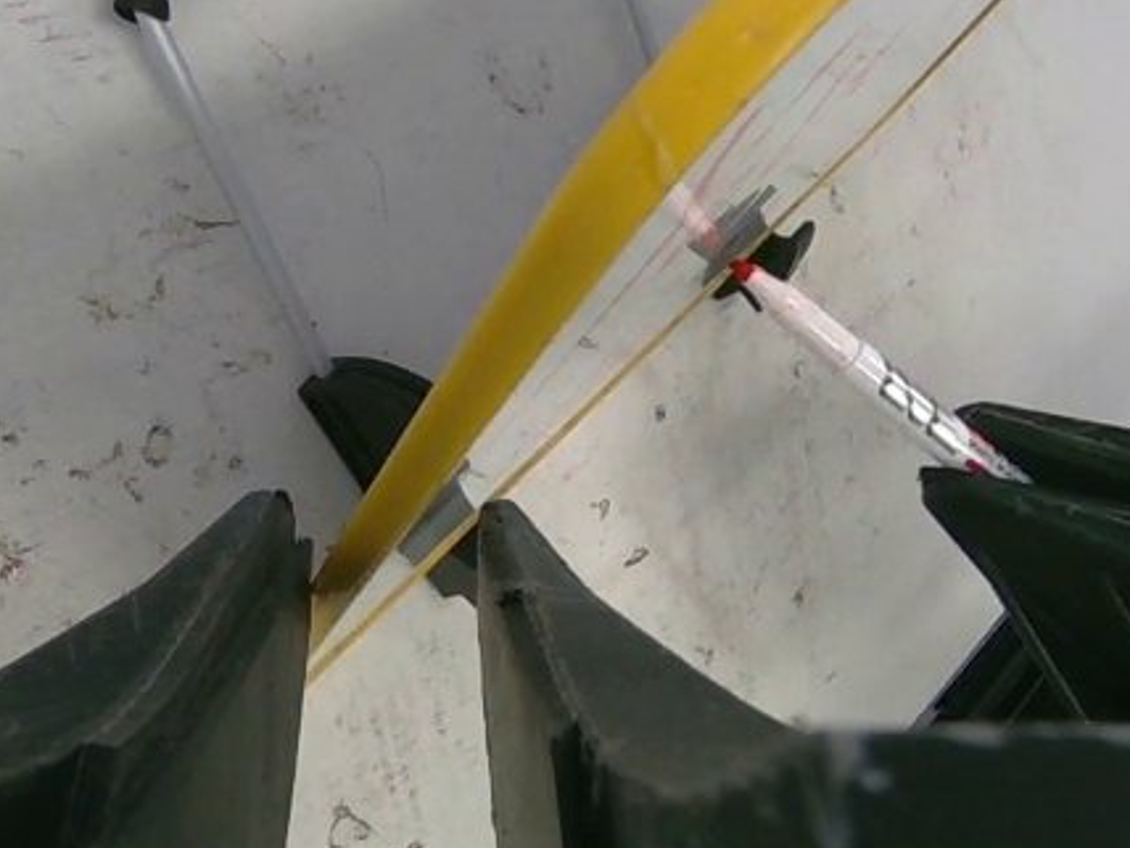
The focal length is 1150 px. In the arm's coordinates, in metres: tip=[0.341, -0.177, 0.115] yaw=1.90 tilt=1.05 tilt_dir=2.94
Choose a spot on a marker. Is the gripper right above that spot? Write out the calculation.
Marker: pixel (946, 439)
Going straight down, the gripper lands at: (55, 456)
Offset right in the image ≈ 0.156 m
Offset up in the image ≈ 0.004 m
Image right, in the arm's axes = (cos(yaw), sin(yaw)) = (cos(1.90), sin(1.90)) = (-0.323, 0.946)
Image up, in the arm's axes = (-sin(yaw), cos(yaw)) = (-0.946, -0.323)
Move = offset right × image right + offset up × image up = 0.156 × (-0.323, 0.946) + 0.004 × (-0.946, -0.323) = (-0.054, 0.146) m
New position = tip + move = (0.341, -0.177) + (-0.054, 0.146) = (0.287, -0.031) m
Distance to move = √((-0.054)² + 0.146²) = 0.156 m
Lined up (within 0.02 m)? 0.156 ≥ 0.02, so no
